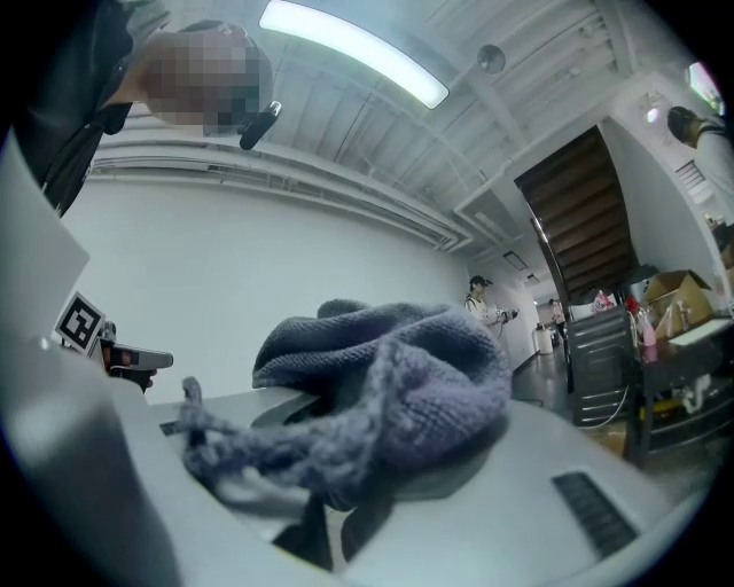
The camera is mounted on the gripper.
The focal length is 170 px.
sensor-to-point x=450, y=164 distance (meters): 1.51
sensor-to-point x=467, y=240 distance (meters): 2.25
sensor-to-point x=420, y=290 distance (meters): 1.98
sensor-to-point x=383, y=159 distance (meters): 1.49
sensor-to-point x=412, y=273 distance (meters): 2.01
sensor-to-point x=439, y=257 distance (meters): 2.46
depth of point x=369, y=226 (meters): 1.90
